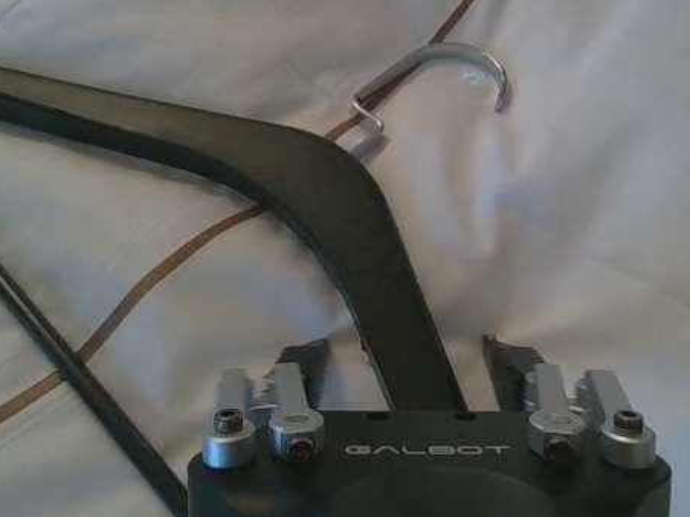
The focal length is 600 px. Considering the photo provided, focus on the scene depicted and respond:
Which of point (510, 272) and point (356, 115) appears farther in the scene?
point (356, 115)

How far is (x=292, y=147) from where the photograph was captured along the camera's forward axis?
259 millimetres

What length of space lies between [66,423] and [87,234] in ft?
0.243

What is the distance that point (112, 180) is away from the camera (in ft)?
0.858

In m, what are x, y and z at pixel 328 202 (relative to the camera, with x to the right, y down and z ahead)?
(-0.006, -0.024, 0.248)

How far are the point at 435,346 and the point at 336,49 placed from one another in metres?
0.160

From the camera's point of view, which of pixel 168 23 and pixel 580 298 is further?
pixel 168 23

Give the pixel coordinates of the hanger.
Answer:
[280, 165]

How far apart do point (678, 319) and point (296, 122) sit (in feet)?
0.597

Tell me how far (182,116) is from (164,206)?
4.3 cm

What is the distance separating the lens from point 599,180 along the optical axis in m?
0.241

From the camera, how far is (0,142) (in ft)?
0.902

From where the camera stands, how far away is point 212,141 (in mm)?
260

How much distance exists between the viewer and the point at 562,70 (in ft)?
0.884

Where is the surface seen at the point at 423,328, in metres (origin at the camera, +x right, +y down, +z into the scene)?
(0.030, 0.026, 0.226)

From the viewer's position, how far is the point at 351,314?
0.771ft

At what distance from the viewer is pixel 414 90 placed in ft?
0.937
